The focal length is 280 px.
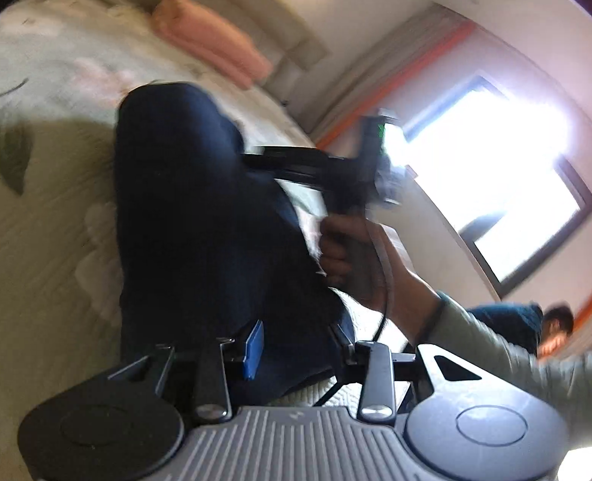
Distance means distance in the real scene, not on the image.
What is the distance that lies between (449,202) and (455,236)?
27.2 centimetres

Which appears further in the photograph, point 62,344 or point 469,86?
point 469,86

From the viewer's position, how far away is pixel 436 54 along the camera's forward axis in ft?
5.837

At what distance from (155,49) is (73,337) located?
753 mm

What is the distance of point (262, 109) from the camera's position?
3.466ft

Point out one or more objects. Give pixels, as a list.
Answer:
- navy garment [192,204]

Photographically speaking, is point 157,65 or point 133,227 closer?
point 133,227

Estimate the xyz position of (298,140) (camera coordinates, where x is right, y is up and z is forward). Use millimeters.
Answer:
(12, 460, 1253)

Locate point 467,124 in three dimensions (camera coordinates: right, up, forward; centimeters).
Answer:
(134.2, 94.0, 181.4)

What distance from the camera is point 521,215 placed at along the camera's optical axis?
1.599m

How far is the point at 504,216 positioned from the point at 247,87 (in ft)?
6.183

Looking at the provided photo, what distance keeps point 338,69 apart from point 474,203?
155.0cm

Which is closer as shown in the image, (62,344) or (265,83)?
(62,344)

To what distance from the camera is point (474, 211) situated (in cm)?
180.2

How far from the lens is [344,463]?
4.4cm

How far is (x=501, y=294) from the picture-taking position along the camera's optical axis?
162.1 cm

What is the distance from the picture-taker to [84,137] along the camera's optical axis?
19.2cm

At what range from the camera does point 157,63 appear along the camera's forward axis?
48.1 cm
